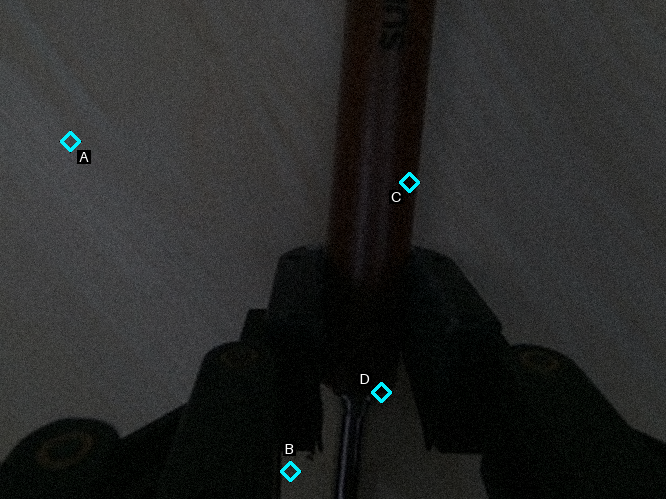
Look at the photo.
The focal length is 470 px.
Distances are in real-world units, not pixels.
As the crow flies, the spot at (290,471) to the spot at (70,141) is 0.095 metres.
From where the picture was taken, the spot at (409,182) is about 0.082 metres away.
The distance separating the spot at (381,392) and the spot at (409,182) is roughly 0.038 metres.
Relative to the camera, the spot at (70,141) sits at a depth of 0.107 metres.
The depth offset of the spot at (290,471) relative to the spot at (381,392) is 0.027 metres.
